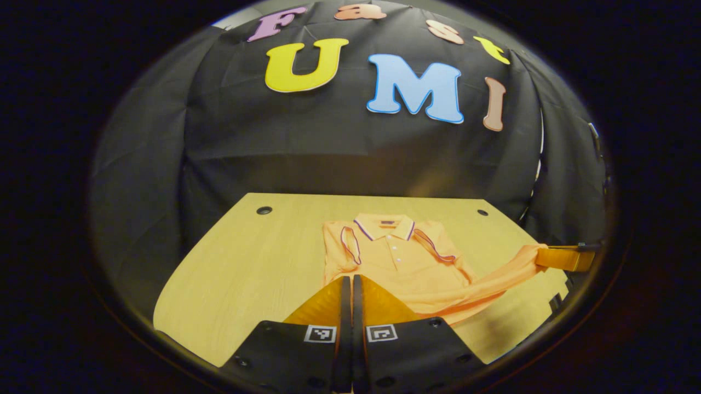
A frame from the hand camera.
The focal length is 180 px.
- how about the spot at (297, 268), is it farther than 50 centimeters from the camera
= no
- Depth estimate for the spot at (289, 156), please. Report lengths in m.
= 0.638
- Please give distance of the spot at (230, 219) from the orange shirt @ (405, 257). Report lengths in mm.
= 581
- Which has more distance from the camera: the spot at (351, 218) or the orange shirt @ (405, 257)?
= spot at (351, 218)
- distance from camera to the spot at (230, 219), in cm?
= 51.4
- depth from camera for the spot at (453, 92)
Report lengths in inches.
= 19.0
